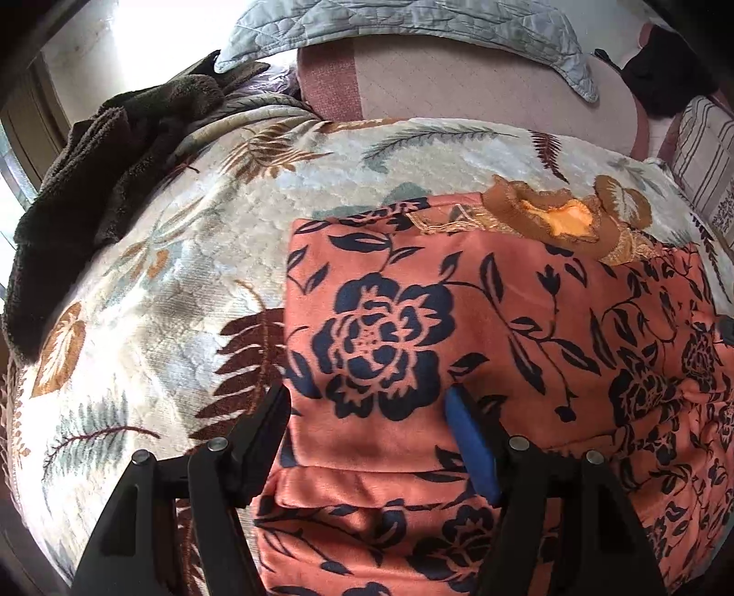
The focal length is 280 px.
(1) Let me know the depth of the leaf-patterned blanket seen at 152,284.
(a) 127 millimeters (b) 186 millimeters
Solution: (b) 186 millimeters
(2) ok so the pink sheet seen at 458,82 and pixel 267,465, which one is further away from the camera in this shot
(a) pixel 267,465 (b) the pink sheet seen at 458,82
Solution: (b) the pink sheet seen at 458,82
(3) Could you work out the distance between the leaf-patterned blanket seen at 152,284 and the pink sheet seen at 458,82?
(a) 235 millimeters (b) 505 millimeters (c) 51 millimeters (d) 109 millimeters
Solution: (b) 505 millimeters
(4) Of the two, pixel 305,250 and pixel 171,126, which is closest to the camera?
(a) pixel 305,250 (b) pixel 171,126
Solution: (a) pixel 305,250
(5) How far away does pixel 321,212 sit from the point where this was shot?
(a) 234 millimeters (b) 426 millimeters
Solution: (a) 234 millimeters
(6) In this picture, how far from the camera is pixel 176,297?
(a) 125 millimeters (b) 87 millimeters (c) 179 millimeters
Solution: (c) 179 millimeters
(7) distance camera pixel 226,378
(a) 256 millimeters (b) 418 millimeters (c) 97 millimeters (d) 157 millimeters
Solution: (d) 157 millimeters
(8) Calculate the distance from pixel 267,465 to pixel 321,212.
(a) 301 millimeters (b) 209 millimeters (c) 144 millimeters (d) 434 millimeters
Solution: (b) 209 millimeters
